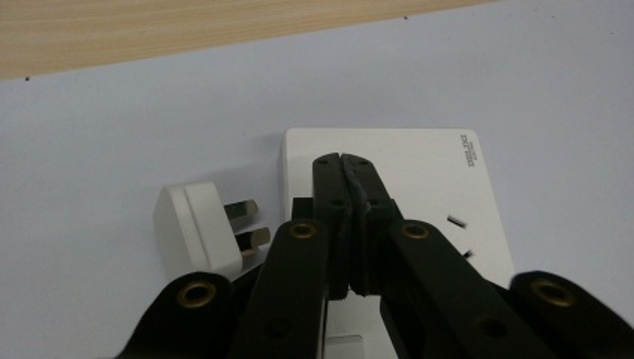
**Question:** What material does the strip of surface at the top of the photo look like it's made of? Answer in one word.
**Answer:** Wood

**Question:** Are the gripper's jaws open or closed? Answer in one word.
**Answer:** Closed

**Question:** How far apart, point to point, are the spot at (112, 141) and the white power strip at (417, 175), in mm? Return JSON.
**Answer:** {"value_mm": 133}

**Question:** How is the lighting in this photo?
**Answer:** The lighting is rather dim and greyish, but the objects can still be made out.

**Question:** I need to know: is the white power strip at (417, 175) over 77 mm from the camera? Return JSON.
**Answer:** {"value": true}

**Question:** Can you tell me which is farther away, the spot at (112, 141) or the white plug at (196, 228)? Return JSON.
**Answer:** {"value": "spot at (112, 141)"}

